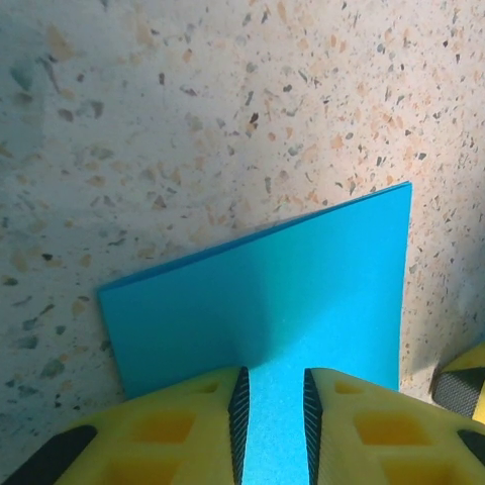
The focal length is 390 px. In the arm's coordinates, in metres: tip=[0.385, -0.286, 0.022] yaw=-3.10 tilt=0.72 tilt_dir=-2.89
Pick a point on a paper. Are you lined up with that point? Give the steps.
Paper: pixel (282, 283)
Where the gripper would land if it went straight down: (255, 369)
Error right in the image ≈ 0.009 m
Error up in the image ≈ 0.022 m
Image right, in the arm's axes = (cos(yaw), sin(yaw)) = (cos(-3.10), sin(-3.10)) = (-0.999, -0.042)
Image up, in the arm's axes = (-sin(yaw), cos(yaw)) = (0.042, -0.999)
Move = error right × image right + error up × image up = 0.009 × (-0.999, -0.042) + 0.022 × (0.042, -0.999) = (-0.008, -0.022) m
New position = tip + move = (0.385, -0.286) + (-0.008, -0.022) = (0.377, -0.308) m
Length of the move = √((-0.008)² + (-0.022)²) = 0.023 m
Lined up (within 0.02 m)? 0.023 ≥ 0.02, so no
